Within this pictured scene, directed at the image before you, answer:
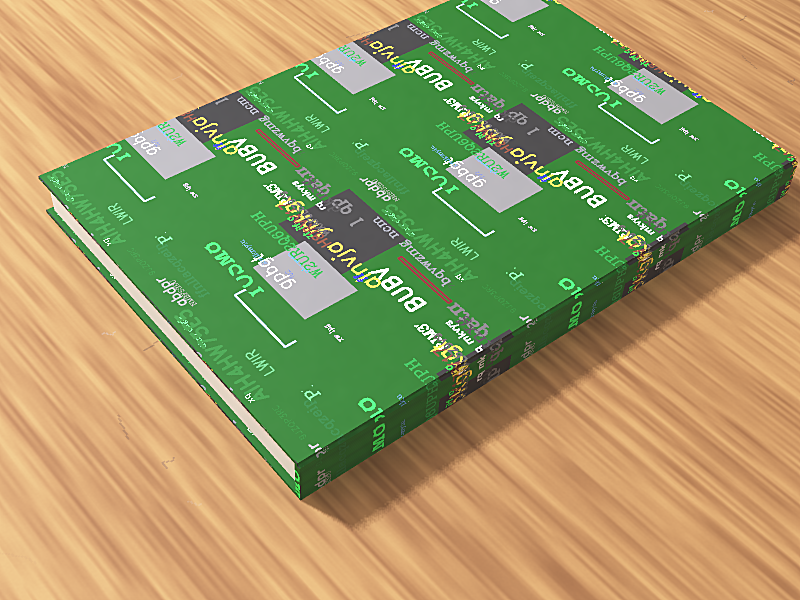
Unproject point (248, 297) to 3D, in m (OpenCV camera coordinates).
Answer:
(-0.040, -0.001, 0.322)

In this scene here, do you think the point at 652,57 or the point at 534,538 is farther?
the point at 652,57

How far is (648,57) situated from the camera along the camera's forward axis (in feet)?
1.412

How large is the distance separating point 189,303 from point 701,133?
6.67 inches

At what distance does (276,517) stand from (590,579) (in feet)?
0.250

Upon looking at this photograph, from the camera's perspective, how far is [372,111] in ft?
1.245

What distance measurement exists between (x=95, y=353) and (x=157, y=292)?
0.079 feet

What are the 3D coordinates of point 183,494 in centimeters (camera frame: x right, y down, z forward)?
(-5.3, 4.8, 29.6)

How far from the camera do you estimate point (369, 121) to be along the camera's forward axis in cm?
37.6

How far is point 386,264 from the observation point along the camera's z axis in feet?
1.093

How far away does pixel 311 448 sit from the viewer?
0.289m

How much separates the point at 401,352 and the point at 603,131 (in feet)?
0.370

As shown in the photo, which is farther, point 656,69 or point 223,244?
point 656,69

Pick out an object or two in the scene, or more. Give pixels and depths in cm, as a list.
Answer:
- book (407, 219): 34.6 cm

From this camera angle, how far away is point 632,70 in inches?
15.76

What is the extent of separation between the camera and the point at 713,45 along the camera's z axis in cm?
43.7

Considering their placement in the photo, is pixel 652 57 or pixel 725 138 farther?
pixel 652 57

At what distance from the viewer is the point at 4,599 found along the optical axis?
275 millimetres
